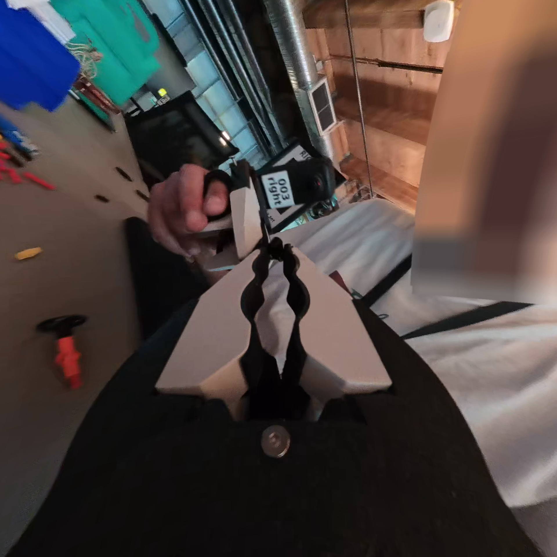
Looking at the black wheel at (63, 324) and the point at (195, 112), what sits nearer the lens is the black wheel at (63, 324).
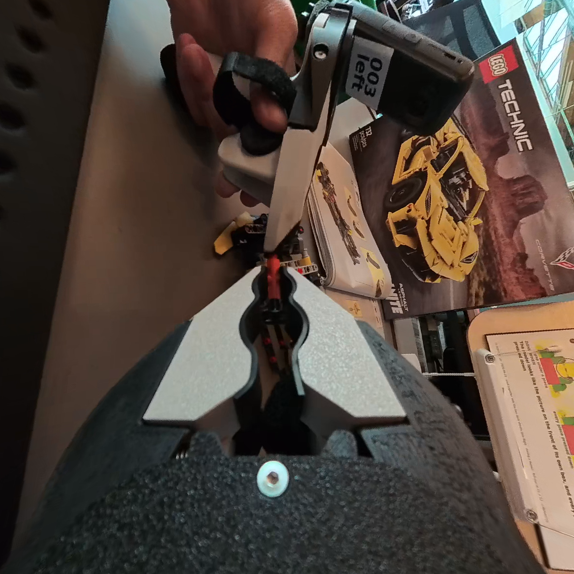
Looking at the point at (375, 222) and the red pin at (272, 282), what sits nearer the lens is the red pin at (272, 282).
